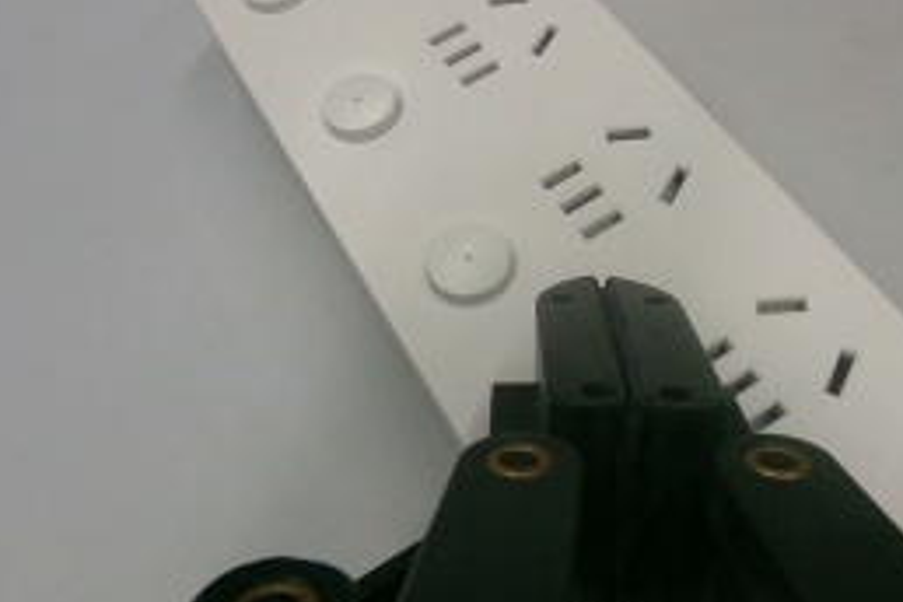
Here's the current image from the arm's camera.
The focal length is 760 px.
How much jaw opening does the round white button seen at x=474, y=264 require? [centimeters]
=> around 1.5 cm
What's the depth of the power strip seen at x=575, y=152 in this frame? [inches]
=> around 5.3 in
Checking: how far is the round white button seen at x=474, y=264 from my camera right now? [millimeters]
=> around 126 mm
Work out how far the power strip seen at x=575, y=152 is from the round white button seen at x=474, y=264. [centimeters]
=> around 2.8 cm
